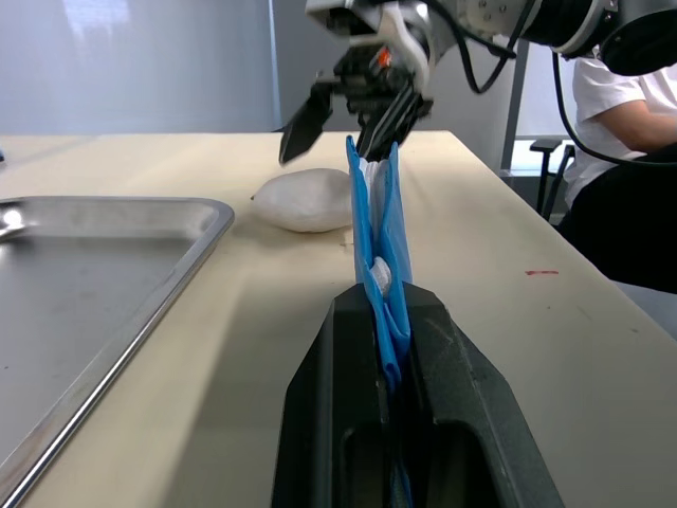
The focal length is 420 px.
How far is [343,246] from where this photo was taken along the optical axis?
0.291 m

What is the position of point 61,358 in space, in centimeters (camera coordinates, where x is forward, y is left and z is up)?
(19.2, 12.9, -4.9)

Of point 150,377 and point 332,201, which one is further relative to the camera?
point 332,201

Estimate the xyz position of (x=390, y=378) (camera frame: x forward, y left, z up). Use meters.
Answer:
(0.067, -0.009, -0.020)

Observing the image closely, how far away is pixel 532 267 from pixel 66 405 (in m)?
0.250

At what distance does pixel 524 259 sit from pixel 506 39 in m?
0.227

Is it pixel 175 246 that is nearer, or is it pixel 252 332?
pixel 252 332

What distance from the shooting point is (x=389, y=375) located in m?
0.067

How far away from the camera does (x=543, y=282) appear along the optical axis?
0.242 metres

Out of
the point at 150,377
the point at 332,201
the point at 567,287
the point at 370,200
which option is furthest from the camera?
the point at 332,201

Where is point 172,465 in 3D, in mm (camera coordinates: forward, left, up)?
(140, 56, -72)

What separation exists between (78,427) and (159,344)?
0.051m

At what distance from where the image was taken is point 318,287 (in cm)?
24.2

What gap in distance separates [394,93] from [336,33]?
0.186 feet

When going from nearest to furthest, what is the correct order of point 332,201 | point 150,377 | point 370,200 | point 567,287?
point 370,200 → point 150,377 → point 567,287 → point 332,201

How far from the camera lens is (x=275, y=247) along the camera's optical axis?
11.54 inches

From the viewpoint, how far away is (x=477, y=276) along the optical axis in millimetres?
252

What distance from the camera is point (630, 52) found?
314 millimetres

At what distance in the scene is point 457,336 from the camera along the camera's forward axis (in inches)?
2.71

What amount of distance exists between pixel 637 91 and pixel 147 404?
1.105 metres

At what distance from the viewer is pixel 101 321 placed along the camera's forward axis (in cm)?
22.0

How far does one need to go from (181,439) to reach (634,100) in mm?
1099

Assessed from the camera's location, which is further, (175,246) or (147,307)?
(175,246)
